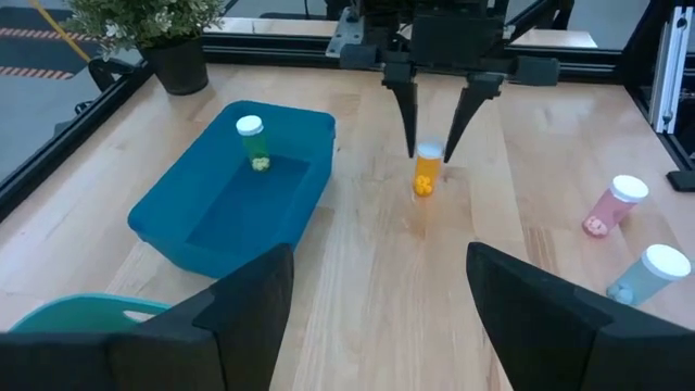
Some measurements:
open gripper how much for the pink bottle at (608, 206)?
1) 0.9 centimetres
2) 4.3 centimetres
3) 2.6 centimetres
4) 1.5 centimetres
3)
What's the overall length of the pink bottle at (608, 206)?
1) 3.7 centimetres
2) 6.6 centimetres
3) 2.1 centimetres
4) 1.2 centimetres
2)
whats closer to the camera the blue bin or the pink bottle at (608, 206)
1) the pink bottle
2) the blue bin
1)
